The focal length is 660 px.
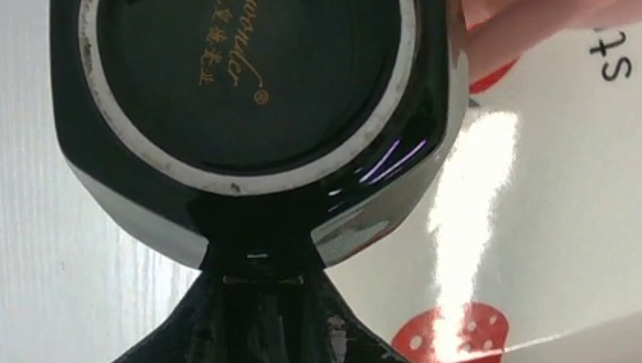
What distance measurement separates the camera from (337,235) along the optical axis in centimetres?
11.1

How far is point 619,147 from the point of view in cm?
26.3

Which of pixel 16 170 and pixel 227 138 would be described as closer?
pixel 227 138

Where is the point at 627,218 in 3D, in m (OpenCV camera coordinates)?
(0.122, 0.015, 0.271)

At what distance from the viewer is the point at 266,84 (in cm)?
10.3

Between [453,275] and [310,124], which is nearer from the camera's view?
[310,124]

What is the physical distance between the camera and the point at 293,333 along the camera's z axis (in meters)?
0.127

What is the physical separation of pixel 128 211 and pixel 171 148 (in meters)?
0.014

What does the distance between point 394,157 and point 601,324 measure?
21.8cm

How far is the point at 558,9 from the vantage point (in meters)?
0.158

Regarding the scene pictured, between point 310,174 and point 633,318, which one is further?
point 633,318

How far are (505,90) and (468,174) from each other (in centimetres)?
3.4

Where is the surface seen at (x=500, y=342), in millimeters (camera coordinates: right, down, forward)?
(75, 68, 281)

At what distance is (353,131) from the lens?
0.335 ft

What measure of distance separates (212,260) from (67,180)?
159mm

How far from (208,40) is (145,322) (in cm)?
19.2

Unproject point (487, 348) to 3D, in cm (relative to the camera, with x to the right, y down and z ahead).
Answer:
(6.9, 7.1, 28.2)

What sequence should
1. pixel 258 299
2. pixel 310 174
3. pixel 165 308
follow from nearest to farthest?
1. pixel 310 174
2. pixel 258 299
3. pixel 165 308

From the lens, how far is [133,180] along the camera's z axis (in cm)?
10.1

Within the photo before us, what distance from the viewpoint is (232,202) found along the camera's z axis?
4.01 inches

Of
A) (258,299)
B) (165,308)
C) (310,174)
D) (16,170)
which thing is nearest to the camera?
(310,174)

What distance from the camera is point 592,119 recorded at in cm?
25.9

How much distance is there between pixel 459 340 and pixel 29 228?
0.182m
